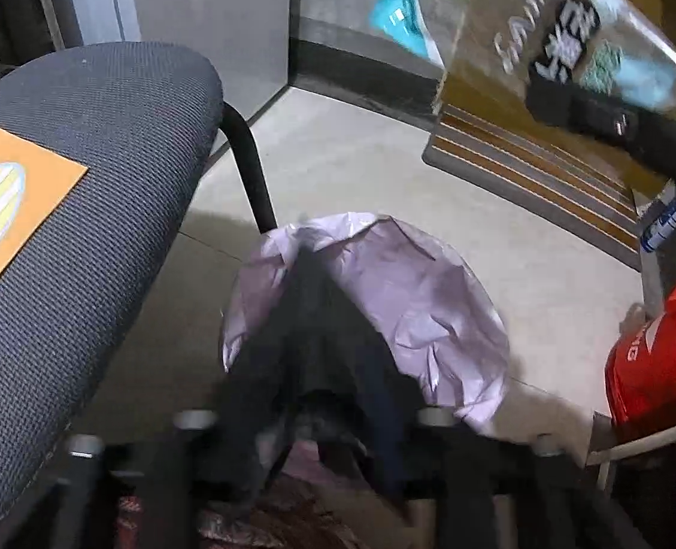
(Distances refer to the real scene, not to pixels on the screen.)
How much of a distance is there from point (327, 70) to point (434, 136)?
377 millimetres

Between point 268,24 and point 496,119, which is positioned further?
point 496,119

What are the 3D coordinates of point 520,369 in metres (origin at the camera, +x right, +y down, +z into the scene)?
(0.353, 0.184, 0.634)

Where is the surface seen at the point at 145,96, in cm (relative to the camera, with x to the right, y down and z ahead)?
(-11.7, -10.9, 18.5)

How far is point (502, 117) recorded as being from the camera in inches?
34.51

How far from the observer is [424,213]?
0.803 m

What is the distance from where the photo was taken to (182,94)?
0.630 feet

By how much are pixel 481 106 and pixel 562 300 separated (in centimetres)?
54.6

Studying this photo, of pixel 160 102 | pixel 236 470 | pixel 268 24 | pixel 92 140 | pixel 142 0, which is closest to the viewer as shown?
pixel 236 470

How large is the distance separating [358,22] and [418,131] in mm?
351

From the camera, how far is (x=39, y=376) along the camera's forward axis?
0.109 meters

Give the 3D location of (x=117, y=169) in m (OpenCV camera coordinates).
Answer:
(-0.109, -0.052, 0.155)

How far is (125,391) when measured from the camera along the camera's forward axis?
0.532m

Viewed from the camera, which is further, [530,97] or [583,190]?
[583,190]

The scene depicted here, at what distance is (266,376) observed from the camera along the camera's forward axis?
0.308 ft

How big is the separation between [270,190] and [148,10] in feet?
1.520

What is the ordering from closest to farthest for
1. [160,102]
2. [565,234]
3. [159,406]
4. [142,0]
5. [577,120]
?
[577,120] → [160,102] → [142,0] → [159,406] → [565,234]

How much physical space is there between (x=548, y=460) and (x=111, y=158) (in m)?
0.212

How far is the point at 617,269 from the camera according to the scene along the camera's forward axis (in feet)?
2.614

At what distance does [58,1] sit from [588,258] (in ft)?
4.211

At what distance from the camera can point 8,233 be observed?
0.420ft

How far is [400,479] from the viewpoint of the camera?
0.216 feet

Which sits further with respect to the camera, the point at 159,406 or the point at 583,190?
the point at 583,190
